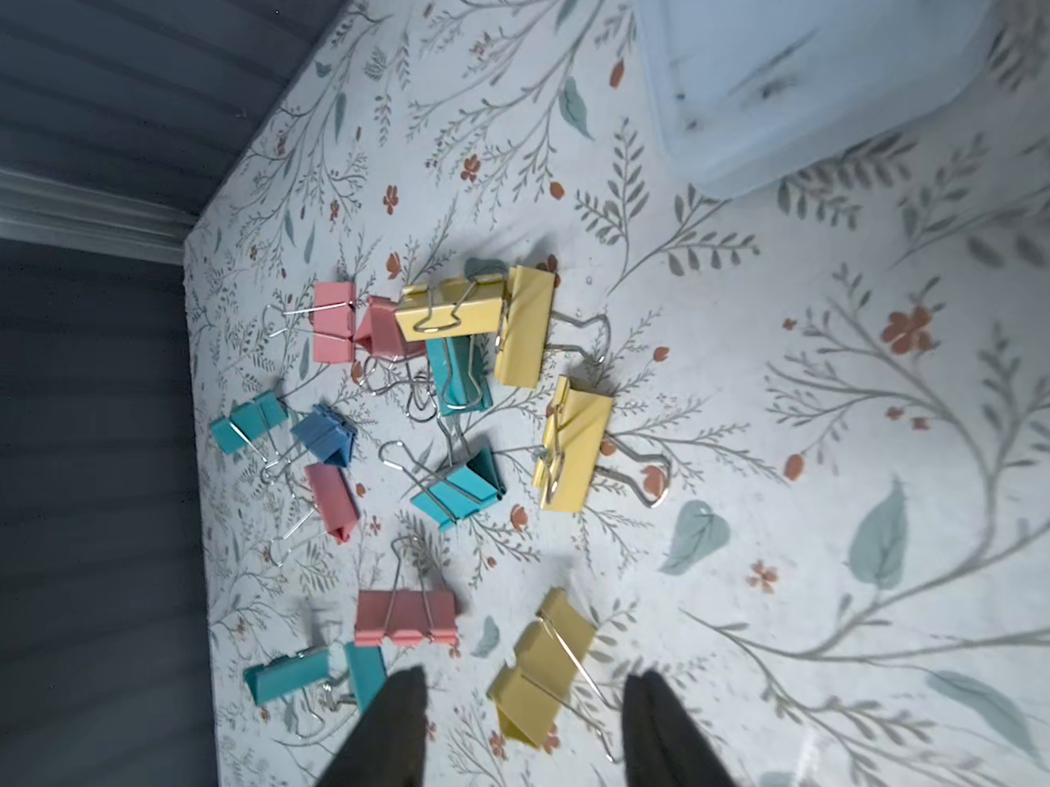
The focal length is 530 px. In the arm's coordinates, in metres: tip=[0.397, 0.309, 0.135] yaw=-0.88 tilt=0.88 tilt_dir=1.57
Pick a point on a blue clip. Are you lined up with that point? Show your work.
Blue clip: pixel (323, 428)
Spot straight below the gripper: (774, 566)
Gap right in the image ≈ -0.295 m
Gap up in the image ≈ 0.040 m
Image right, in the arm's axes = (cos(yaw), sin(yaw)) = (cos(-0.88), sin(-0.88)) = (0.637, -0.771)
Image up, in the arm's axes = (-sin(yaw), cos(yaw)) = (0.771, 0.637)
Move = gap right × image right + gap up × image up = -0.295 × (0.637, -0.771) + 0.040 × (0.771, 0.637) = (-0.157, 0.253) m
Goal = tip + move = (0.397, 0.309) + (-0.157, 0.253) = (0.240, 0.562) m
Distance to move = √((-0.157)² + 0.253²) = 0.298 m
Lined up (within 0.02 m)? 0.298 ≥ 0.02, so no
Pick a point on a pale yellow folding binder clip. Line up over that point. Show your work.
Pale yellow folding binder clip: pixel (566, 468)
Spot straight below the gripper: (774, 566)
Gap right in the image ≈ -0.079 m
Gap up in the image ≈ 0.027 m
Image right, in the arm's axes = (cos(yaw), sin(yaw)) = (cos(-0.88), sin(-0.88)) = (0.637, -0.771)
Image up, in the arm's axes = (-sin(yaw), cos(yaw)) = (0.771, 0.637)
Move = gap right × image right + gap up × image up = -0.079 × (0.637, -0.771) + 0.027 × (0.771, 0.637) = (-0.030, 0.078) m
Goal = tip + move = (0.397, 0.309) + (-0.030, 0.078) = (0.367, 0.387) m
Distance to move = √((-0.030)² + 0.078²) = 0.084 m
Lined up before moving (within 0.02 m)? 0.084 ≥ 0.02, so no
